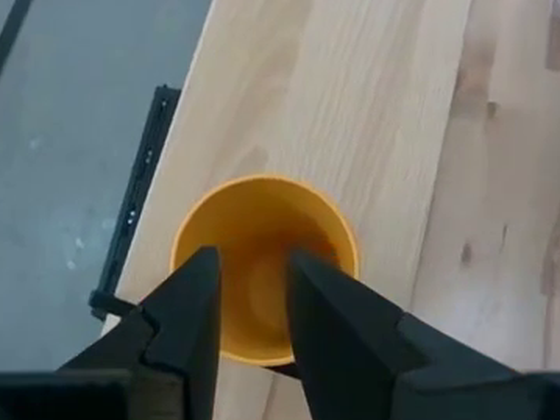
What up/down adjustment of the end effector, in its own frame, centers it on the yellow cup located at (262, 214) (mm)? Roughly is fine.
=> down 52
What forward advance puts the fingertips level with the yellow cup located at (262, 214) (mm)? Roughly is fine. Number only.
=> 146
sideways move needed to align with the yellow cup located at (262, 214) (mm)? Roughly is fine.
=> right 18
